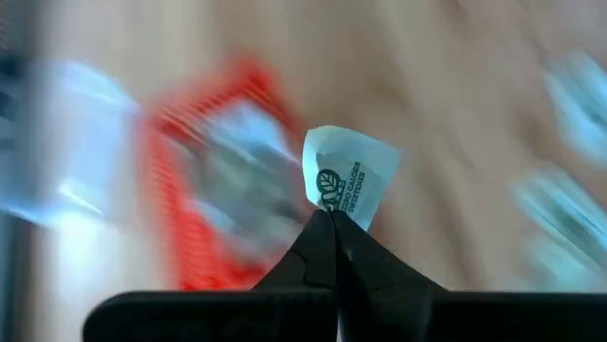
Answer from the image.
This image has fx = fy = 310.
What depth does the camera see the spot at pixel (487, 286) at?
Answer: Around 19.3cm
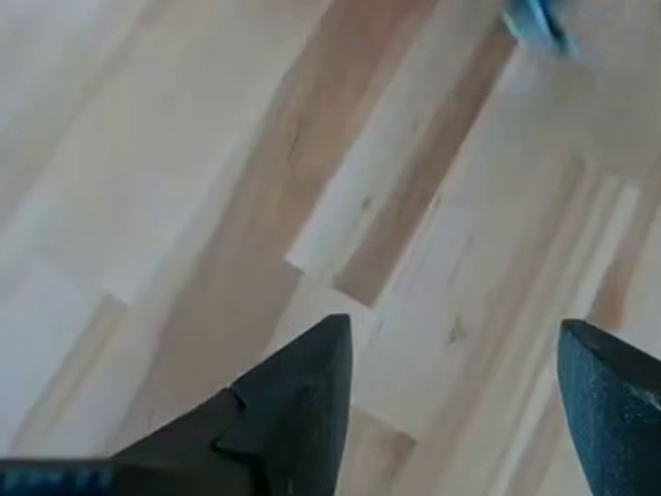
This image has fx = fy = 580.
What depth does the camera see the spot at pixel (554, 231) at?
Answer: Around 25.8cm
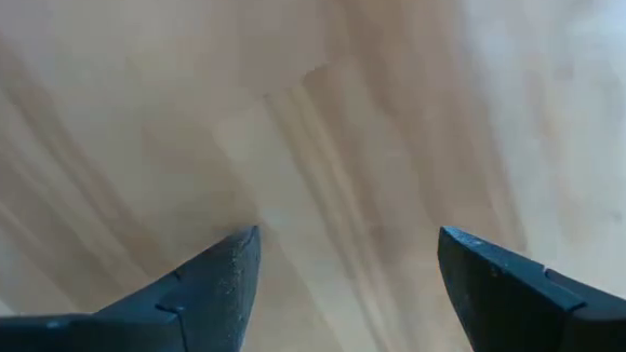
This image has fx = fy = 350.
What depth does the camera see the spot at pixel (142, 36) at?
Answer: Around 9.4cm
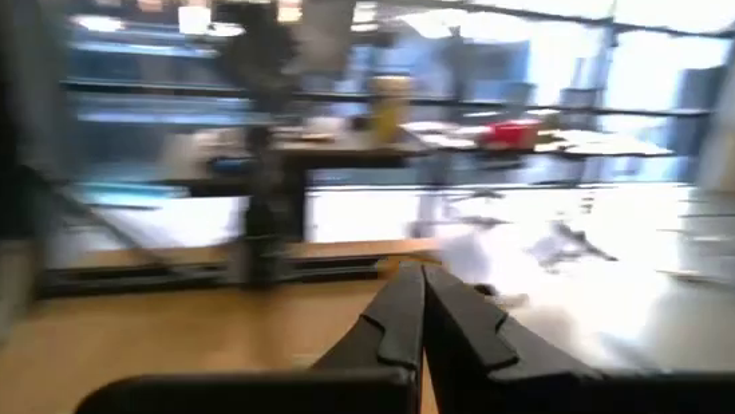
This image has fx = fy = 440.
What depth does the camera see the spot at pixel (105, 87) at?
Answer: Around 314.4cm
